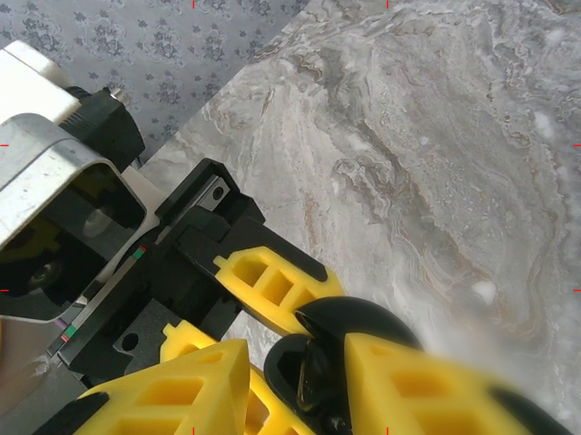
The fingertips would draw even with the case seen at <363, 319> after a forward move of 0.7 cm.
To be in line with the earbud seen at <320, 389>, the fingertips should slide 0.7 cm right.
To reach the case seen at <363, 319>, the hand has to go right.
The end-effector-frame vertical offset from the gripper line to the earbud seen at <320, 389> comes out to 1.3 cm down.
